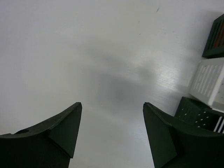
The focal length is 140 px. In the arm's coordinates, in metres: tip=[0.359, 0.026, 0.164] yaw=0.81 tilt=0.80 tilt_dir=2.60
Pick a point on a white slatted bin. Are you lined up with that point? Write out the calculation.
White slatted bin: at (209, 84)
Spot straight below the gripper: (129, 88)
Offset right in the image: about 0.133 m
Offset up in the image: about 0.018 m
Image right, in the arm's axes = (cos(yaw), sin(yaw)) = (cos(0.81), sin(0.81)) = (0.689, 0.724)
Image up, in the arm's axes = (-sin(yaw), cos(yaw)) = (-0.724, 0.689)
Move = offset right * image right + offset up * image up = 0.133 * (0.689, 0.724) + 0.018 * (-0.724, 0.689) = (0.079, 0.109) m
Goal = tip + move = (0.359, 0.026) + (0.079, 0.109) = (0.438, 0.135) m
Distance to move = sqrt(0.079^2 + 0.109^2) = 0.135 m
Lined up (within 0.02 m)? 0.135 >= 0.02, so no
